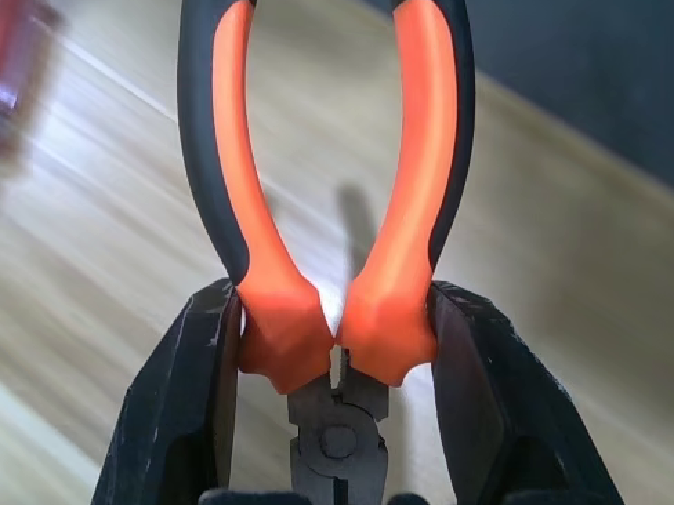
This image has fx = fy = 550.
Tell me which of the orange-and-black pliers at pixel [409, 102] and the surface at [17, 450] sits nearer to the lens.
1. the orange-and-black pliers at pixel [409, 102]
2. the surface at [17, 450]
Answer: 1
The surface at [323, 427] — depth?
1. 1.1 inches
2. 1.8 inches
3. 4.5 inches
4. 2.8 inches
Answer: 3
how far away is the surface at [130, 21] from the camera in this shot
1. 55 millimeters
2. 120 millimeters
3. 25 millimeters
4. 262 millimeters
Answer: 4
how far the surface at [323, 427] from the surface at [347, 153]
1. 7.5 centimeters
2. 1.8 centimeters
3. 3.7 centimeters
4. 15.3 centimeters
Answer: 4
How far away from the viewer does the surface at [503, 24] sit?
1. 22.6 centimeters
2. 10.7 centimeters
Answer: 1
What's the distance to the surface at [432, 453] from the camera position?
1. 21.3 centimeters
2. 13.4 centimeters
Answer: 1
